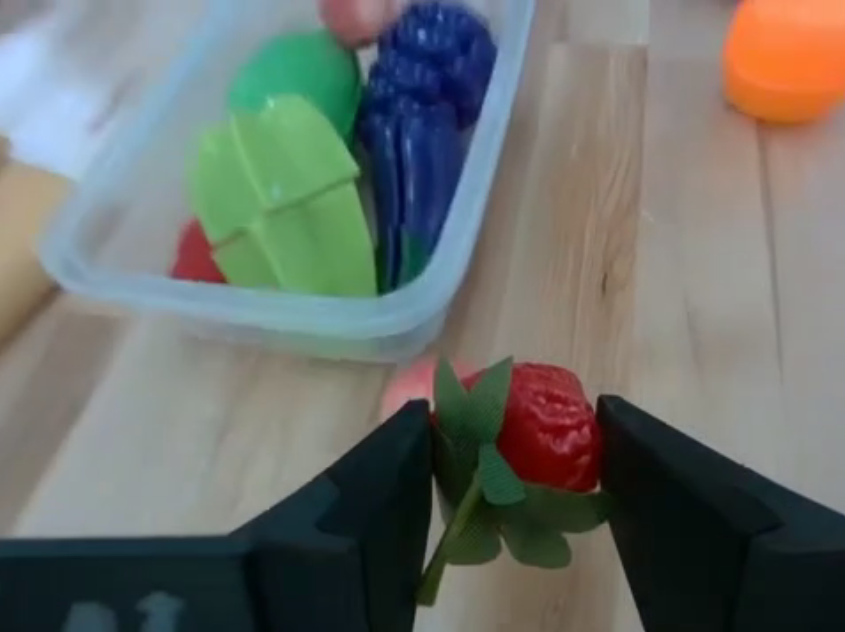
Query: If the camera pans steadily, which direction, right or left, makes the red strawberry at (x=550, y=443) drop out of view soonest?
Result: left
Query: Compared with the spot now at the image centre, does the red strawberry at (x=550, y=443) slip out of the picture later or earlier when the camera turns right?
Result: later
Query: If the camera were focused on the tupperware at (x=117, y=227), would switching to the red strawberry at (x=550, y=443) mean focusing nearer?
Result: yes
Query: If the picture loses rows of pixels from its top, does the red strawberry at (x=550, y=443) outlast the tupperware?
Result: yes
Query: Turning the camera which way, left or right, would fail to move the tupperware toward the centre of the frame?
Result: right
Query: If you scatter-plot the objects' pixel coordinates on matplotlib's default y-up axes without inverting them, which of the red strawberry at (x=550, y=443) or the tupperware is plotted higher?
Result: the red strawberry
